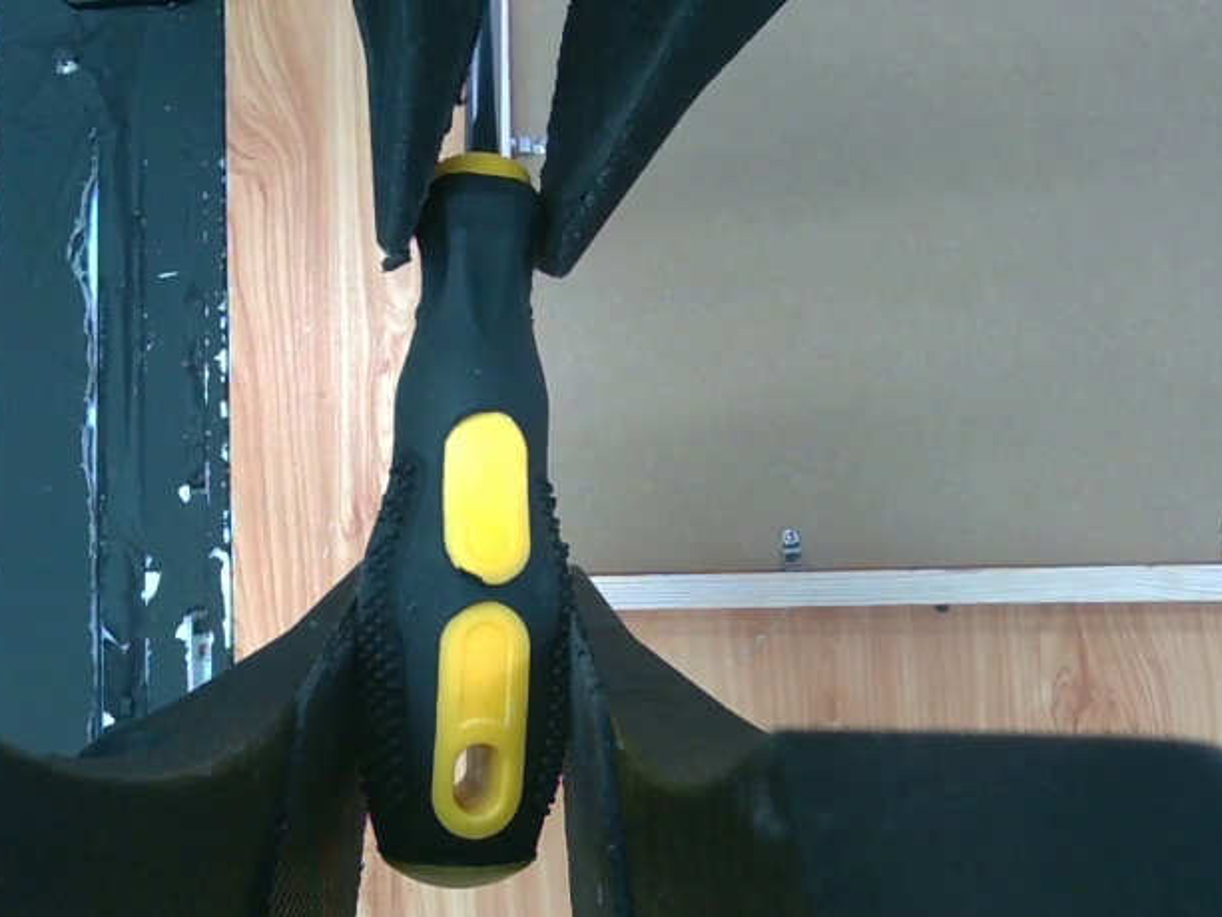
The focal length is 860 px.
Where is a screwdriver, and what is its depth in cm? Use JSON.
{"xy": [463, 603], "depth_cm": 10.7}
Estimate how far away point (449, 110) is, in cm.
10.6
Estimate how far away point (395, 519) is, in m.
0.114
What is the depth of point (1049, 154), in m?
0.370
